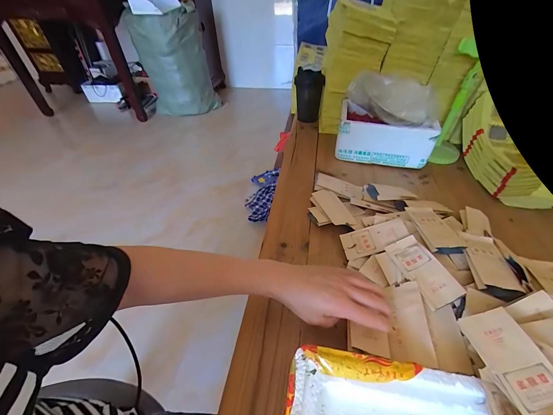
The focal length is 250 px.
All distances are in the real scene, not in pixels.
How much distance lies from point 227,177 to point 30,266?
4.570ft

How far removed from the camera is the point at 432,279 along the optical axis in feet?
1.19

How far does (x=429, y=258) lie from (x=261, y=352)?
28.2cm

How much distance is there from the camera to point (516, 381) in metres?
0.26

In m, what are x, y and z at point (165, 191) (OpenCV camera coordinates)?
(-0.664, -0.096, 1.506)

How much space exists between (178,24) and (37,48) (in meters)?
1.00

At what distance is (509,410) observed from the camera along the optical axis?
257 millimetres

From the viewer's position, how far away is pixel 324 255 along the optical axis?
45.7cm

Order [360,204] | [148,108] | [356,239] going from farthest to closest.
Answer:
[148,108]
[360,204]
[356,239]

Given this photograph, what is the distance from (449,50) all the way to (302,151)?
0.43 m

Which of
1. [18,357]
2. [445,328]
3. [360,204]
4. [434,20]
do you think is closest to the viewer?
[18,357]

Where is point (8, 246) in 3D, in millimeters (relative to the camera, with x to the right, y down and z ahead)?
(-191, 28, 178)

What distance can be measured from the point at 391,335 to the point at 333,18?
86.0 centimetres

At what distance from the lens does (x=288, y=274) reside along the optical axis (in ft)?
1.06

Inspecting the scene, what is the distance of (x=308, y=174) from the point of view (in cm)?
63.1

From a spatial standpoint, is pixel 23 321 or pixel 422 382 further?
pixel 422 382

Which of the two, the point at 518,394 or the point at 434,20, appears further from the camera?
the point at 434,20

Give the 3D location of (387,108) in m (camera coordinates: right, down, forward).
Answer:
(0.256, -0.226, 0.575)

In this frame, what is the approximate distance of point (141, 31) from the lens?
1.47 meters

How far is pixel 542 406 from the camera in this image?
0.24 m

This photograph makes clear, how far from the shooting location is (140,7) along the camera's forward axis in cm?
130.6

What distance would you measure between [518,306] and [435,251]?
0.358ft

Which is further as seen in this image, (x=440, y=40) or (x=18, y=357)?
(x=440, y=40)
